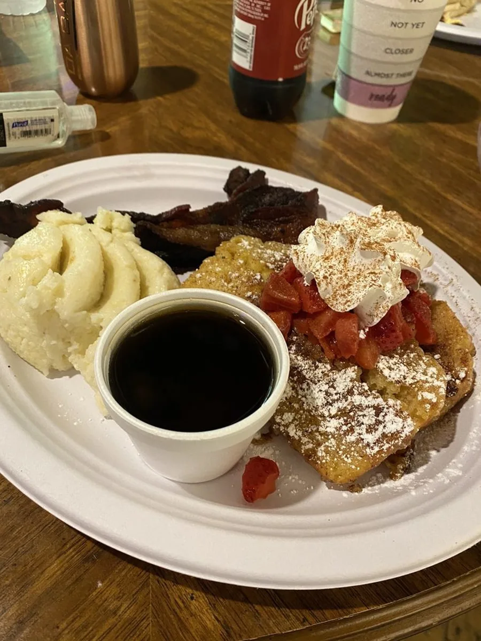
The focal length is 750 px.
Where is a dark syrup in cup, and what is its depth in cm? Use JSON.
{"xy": [190, 370], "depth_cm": 30.0}
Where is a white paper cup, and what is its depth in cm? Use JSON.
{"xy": [192, 444], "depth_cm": 26.8}
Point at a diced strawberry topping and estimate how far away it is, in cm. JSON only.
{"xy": [345, 324], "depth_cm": 31.9}
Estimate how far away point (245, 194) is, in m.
0.402
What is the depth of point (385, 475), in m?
0.318
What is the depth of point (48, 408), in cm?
32.6
